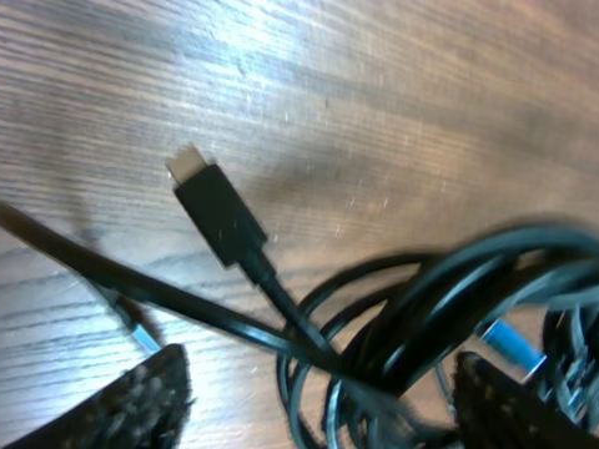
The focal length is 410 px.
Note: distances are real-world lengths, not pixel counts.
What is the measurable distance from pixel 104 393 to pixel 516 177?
274 mm

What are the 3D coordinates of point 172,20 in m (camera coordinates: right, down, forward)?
(-0.053, -0.086, 0.174)

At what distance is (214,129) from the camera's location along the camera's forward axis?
193 mm

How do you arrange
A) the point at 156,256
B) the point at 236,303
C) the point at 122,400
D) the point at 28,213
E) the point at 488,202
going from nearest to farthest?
the point at 122,400, the point at 28,213, the point at 156,256, the point at 236,303, the point at 488,202

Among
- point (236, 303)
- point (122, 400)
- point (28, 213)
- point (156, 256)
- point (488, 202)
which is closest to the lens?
point (122, 400)

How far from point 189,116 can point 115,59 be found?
3.6 cm

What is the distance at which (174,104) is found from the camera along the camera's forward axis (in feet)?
0.607

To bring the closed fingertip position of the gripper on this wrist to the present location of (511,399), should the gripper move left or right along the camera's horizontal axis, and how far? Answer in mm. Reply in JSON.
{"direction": "right", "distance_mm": 31}

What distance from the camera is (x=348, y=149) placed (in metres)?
0.219

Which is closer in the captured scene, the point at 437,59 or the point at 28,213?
the point at 28,213

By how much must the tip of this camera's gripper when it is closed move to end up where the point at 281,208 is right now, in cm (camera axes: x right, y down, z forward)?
(-1.5, -4.2, 12.2)

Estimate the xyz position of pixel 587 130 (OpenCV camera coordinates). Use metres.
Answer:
(0.207, -0.068, 0.276)

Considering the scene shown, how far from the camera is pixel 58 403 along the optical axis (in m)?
0.211

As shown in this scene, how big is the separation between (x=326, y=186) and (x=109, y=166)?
0.346ft

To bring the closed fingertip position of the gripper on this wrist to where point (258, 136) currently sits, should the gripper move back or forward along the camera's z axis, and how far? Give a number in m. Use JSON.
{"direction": "forward", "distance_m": 0.107}

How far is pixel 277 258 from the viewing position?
0.226m

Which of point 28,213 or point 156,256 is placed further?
point 156,256

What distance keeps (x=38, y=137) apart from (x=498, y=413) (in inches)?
7.44

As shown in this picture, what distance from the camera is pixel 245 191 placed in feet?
0.683

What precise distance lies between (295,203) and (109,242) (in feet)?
0.301

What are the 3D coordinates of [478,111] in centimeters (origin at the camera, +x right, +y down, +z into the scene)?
(10.9, -6.9, 24.0)

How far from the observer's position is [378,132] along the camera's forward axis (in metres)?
0.222

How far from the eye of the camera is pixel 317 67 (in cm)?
20.0

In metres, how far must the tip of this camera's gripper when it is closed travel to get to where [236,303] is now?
0.137

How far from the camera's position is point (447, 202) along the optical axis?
0.832 feet

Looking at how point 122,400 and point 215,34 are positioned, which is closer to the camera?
point 122,400

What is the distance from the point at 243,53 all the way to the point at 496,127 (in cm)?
16.3
